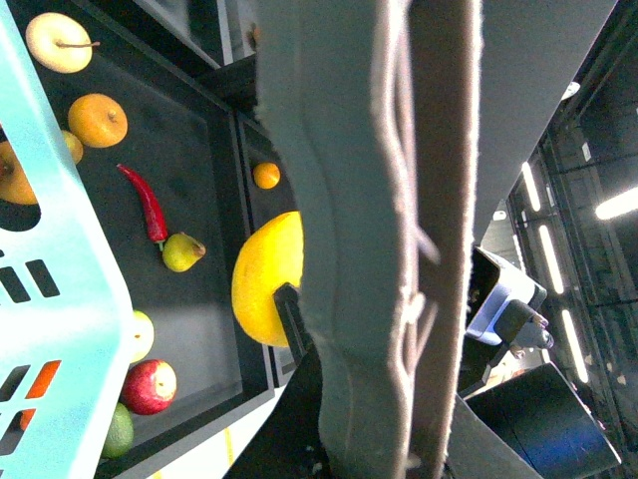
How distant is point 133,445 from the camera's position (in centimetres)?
58.1

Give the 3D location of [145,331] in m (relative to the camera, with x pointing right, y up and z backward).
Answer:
(-0.253, -0.129, -0.577)

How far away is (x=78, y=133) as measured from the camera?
0.585 meters

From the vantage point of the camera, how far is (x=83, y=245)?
0.693 feet

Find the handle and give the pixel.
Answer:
(379, 200)

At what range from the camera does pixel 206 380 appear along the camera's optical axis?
77.0 cm

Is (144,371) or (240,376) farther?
(240,376)

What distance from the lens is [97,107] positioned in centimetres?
59.0

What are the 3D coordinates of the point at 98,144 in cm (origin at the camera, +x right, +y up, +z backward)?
(-33.6, 15.1, -60.3)

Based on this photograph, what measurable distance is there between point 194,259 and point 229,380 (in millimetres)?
284

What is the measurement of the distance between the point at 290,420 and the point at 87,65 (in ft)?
2.565

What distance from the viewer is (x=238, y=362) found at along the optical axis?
87.9 cm

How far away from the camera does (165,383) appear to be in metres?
0.596

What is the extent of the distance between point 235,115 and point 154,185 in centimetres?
34.6

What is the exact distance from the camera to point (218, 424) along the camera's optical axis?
2.294ft

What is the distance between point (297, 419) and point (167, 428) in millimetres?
693
